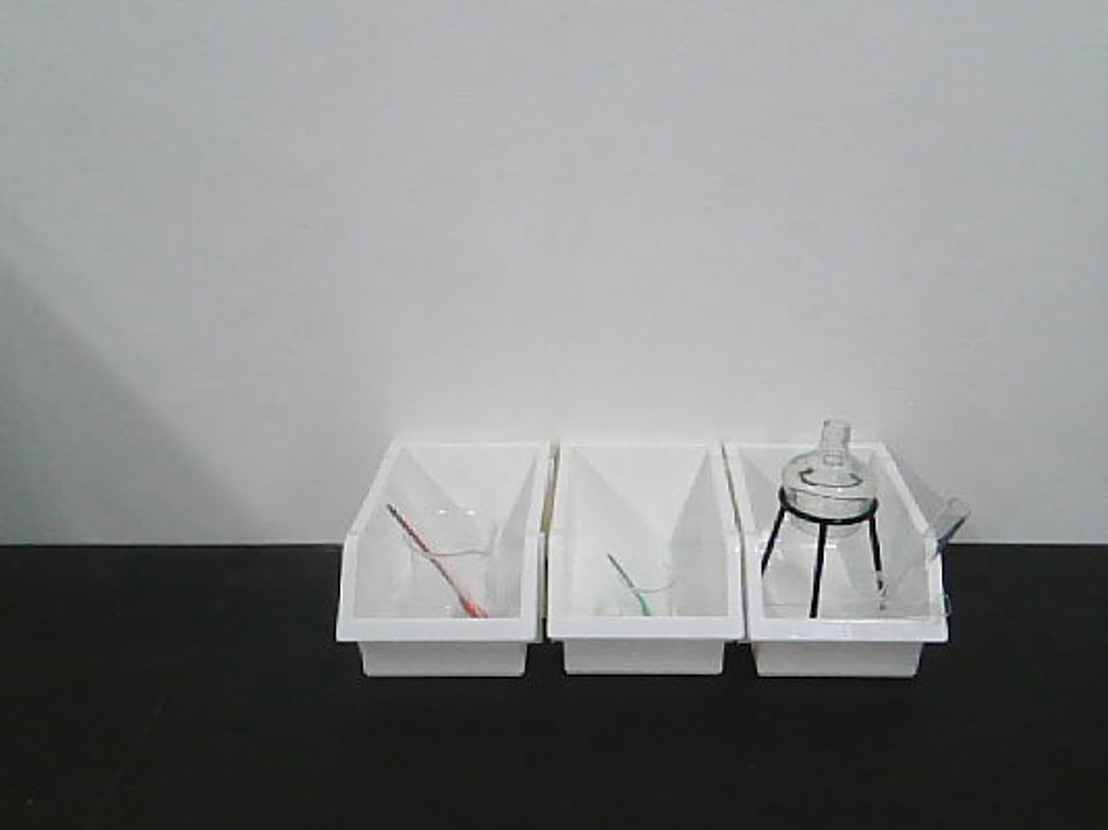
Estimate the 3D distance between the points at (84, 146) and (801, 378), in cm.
66.6
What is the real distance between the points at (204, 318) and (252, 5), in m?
0.281
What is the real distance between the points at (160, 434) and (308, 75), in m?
0.379
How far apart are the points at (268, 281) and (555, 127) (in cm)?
29.7
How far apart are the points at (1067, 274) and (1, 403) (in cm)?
100.5
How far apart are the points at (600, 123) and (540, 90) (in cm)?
5.7
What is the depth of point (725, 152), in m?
0.874
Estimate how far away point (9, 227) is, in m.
0.896
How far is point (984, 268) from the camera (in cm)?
92.4
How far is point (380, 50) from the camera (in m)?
0.842
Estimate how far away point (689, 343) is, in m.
0.944
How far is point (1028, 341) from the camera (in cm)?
95.0
